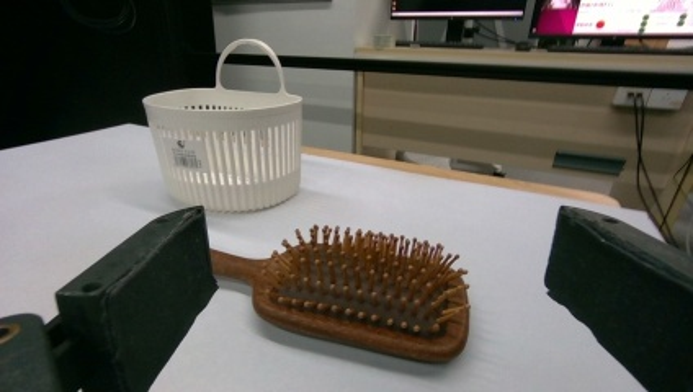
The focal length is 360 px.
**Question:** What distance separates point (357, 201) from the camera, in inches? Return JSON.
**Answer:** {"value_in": 14.9}

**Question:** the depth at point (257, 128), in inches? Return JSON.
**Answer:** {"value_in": 12.3}

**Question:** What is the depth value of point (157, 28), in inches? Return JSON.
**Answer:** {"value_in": 56.6}

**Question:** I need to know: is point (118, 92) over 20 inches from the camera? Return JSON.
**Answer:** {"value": true}

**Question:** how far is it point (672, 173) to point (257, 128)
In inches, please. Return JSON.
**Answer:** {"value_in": 57.2}

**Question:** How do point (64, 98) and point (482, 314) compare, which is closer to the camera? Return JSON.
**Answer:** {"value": "point (482, 314)"}

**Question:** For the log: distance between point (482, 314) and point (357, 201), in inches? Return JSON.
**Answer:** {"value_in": 7.3}

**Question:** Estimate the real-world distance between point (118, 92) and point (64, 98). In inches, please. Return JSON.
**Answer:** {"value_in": 7.5}

